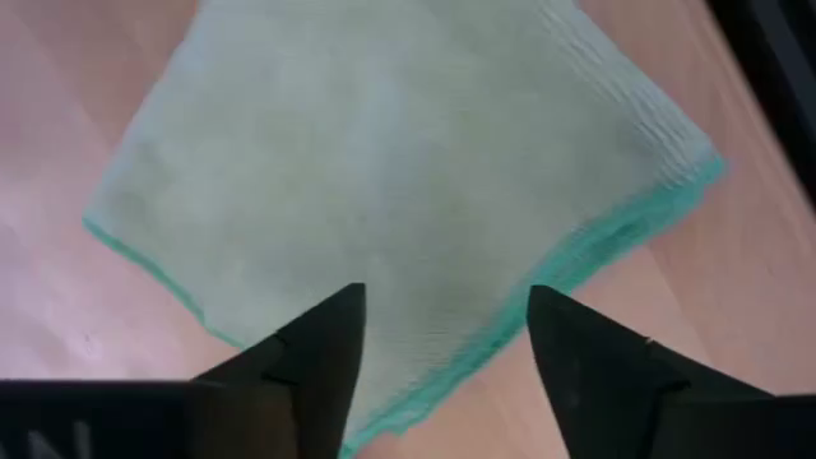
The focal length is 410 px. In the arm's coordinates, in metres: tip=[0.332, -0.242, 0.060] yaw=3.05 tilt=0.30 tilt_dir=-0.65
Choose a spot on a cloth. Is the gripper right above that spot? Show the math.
Cloth: at (384, 191)
Going straight down, the gripper lands at: (476, 249)
Gap right in the picture ≈ -0.039 m
Gap up in the picture ≈ 0.023 m
Picture right, in the arm's axes = (cos(yaw), sin(yaw)) = (cos(3.05), sin(3.05)) = (-0.996, 0.091)
Picture up, in the arm's axes = (-sin(yaw), cos(yaw)) = (-0.091, -0.996)
Move = gap right · picture right + gap up · picture up = -0.039 · (-0.996, 0.091) + 0.023 · (-0.091, -0.996) = (0.037, -0.026) m
Goal = tip + move = (0.332, -0.242) + (0.037, -0.026) = (0.369, -0.268) m
Length of the move = √(0.037² + (-0.026)²) = 0.045 m
Lined up (within 0.02 m)? 0.045 ≥ 0.02, so no
